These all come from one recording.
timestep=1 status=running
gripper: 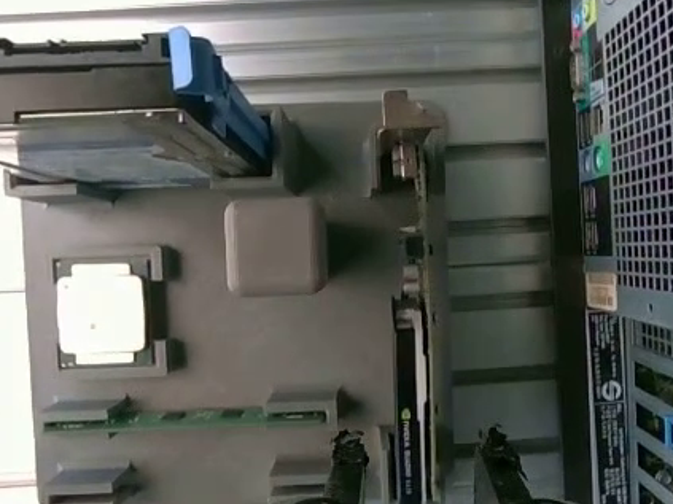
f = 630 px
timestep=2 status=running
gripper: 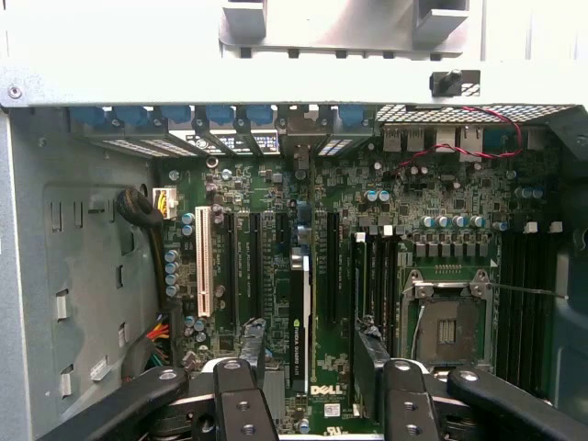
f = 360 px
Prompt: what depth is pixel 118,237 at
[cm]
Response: 23.2 centimetres

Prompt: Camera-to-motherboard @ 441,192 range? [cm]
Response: 29.1 centimetres

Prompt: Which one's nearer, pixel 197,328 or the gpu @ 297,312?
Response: the gpu @ 297,312

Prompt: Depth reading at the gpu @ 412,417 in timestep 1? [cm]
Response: 25.0 centimetres

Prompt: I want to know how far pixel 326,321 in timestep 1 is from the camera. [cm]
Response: 32.8 centimetres

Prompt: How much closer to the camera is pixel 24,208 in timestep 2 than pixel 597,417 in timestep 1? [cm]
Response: 15.8 centimetres

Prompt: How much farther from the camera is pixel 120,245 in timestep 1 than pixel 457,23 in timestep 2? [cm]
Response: 6.0 centimetres

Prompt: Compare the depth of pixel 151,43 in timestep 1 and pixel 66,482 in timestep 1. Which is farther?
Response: pixel 66,482 in timestep 1

